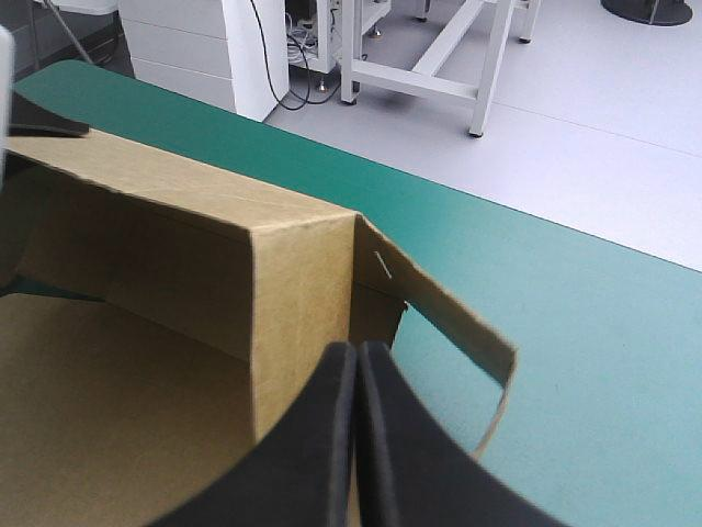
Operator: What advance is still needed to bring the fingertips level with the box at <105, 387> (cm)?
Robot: Around 25.3 centimetres to go.
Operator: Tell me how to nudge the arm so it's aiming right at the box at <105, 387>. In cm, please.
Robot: Translate 19.2 centimetres left and 18.6 centimetres down.
